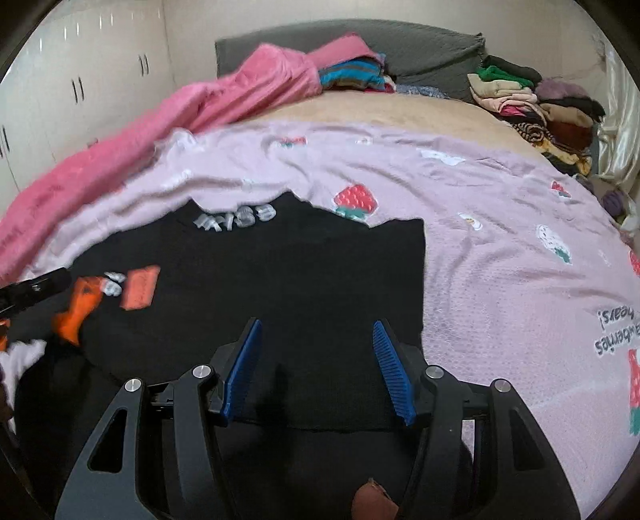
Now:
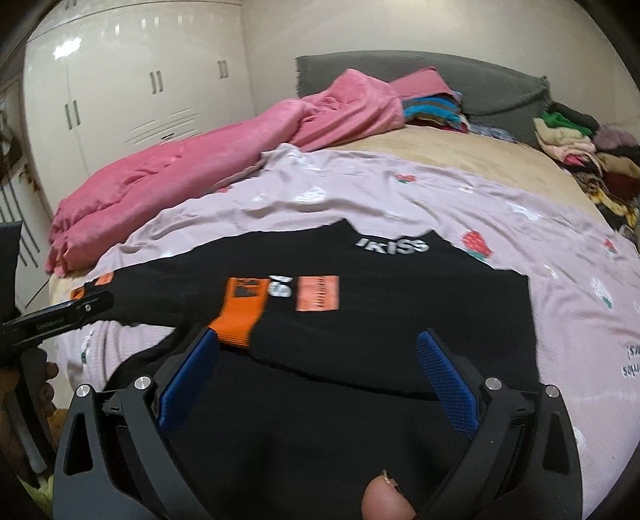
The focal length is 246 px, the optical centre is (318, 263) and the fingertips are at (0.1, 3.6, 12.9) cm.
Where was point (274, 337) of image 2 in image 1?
[102, 339]
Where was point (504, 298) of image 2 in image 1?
[374, 263]
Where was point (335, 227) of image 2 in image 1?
[184, 209]
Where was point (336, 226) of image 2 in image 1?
[185, 208]
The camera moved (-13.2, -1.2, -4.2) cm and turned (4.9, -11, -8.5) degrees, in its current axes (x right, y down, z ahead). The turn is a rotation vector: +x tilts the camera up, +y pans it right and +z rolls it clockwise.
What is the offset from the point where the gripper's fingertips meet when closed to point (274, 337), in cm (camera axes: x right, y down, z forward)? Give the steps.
In image 1: (102, 339)
Lens distortion: too large to triangulate
Estimated depth ≈ 21.4 cm
Right of the camera ≈ -4.0 cm
Down from the camera ≈ 6.8 cm
Offset = (right, down, depth) − fingertips = (-4.0, 6.8, 21.4) − (0.1, 3.6, 12.9) = (-4.1, 3.2, 8.5) cm
Would the fingertips close on that exact spot? no
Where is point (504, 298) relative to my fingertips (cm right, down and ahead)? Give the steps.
In image 1: (374, 263)
Lens distortion: too large to triangulate
Estimated depth ≈ 21.7 cm
Right of the camera ≈ 21.1 cm
Down from the camera ≈ 4.0 cm
Offset = (right, down, depth) − fingertips = (21.1, 4.0, 21.7) − (0.1, 3.6, 12.9) = (21.0, 0.4, 8.8) cm
Would the fingertips close on that exact spot? no
